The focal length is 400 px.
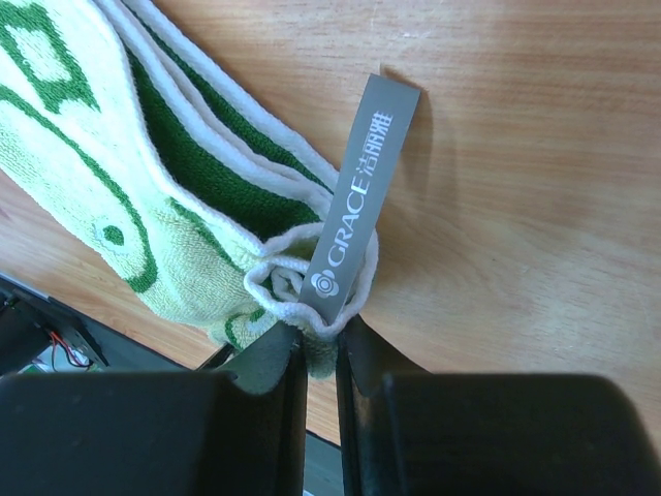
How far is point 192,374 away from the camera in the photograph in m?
0.035

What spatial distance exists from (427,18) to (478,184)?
0.126ft

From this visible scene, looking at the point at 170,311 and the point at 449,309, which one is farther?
the point at 170,311

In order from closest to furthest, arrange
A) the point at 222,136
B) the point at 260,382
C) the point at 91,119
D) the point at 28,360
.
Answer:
the point at 260,382
the point at 222,136
the point at 91,119
the point at 28,360

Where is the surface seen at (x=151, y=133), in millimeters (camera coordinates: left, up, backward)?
(52, 33, -117)

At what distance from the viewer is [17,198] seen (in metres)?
0.266

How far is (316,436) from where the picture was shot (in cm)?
26.2

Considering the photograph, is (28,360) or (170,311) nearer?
(170,311)

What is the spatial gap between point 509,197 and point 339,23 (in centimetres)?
5.6

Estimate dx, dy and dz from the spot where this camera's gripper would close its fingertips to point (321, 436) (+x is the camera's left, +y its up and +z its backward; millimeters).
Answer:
(2, -103, -109)

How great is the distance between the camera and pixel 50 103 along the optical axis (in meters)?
0.138

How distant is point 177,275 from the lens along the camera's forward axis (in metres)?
0.156

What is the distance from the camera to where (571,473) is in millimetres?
29

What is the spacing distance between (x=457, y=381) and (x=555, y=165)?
0.227ft

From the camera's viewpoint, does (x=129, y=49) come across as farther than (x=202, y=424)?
Yes

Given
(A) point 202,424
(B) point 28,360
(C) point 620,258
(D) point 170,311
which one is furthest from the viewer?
(B) point 28,360

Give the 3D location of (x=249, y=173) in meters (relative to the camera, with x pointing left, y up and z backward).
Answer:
(0.021, 0.020, -0.112)

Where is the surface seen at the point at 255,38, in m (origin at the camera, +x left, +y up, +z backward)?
(0.018, 0.053, -0.101)

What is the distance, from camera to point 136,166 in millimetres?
136

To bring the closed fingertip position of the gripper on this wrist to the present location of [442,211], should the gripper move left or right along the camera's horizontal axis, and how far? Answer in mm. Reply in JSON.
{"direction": "right", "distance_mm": 32}

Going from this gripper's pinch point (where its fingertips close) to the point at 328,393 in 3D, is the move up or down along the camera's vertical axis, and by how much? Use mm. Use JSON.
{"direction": "down", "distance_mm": 57}

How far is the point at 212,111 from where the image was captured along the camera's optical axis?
11.3cm

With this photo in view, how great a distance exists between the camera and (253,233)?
0.123 meters

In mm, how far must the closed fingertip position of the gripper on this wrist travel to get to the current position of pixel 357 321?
40

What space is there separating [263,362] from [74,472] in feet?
0.179

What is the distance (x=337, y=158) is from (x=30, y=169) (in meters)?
0.144

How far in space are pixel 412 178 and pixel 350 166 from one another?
18 mm
